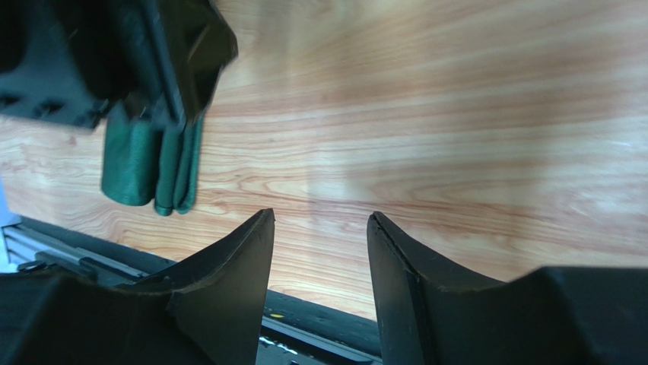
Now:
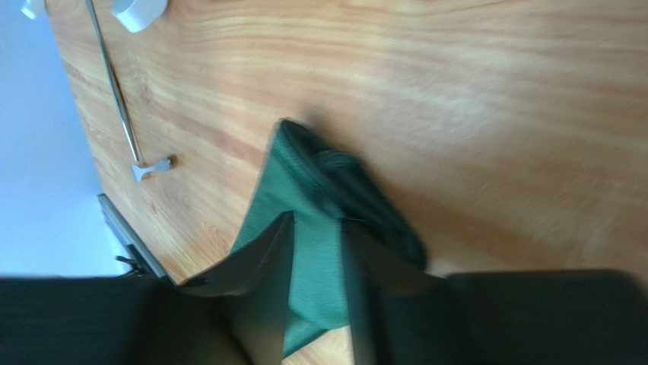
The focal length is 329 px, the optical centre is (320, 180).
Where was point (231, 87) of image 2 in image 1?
out of view
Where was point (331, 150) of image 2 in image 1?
out of view
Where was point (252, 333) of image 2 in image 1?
on the gripper
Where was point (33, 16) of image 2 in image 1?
out of view
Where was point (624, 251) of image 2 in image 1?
out of view
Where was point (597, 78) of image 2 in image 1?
out of view
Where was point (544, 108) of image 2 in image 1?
out of view
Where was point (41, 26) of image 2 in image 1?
out of view
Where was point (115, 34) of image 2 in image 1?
out of view
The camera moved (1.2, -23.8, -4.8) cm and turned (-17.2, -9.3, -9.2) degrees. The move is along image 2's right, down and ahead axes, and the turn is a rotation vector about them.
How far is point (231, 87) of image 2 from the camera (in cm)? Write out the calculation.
In image 1: out of view, so can't triangulate
Estimated depth ~ 19.7 cm
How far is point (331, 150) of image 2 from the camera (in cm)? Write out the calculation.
In image 1: out of view, so can't triangulate
Estimated depth ~ 14.3 cm
